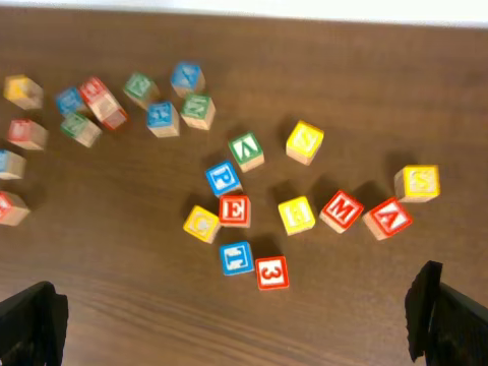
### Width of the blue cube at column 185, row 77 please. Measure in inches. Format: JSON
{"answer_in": 1.6}

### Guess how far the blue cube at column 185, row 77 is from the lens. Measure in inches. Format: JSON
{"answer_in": 16.0}

